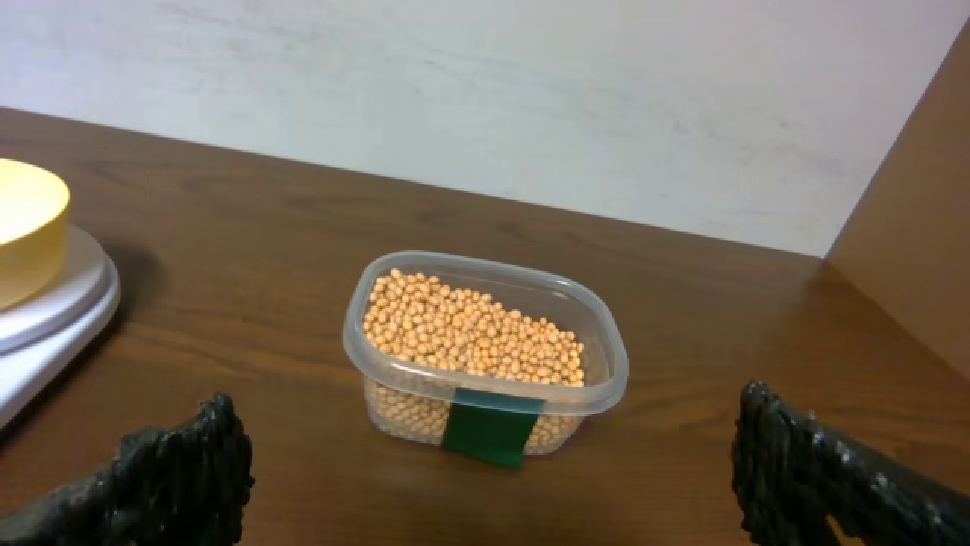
[request] Approach-axis distance from fingertips to the pale yellow bowl at [35, 196], please.
[reply] 20.1 cm
[request] Approach-axis distance from fingertips to the white scale at [52, 323], please.
[reply] 15.5 cm
[request] In the left-right direction, how far is the pale yellow bowl at [35, 196] from the fingers?
[reply] Left 25.9 cm
[request] The white scale at [52, 323] sideways from the fingers: how far?
[reply] Left 23.3 cm
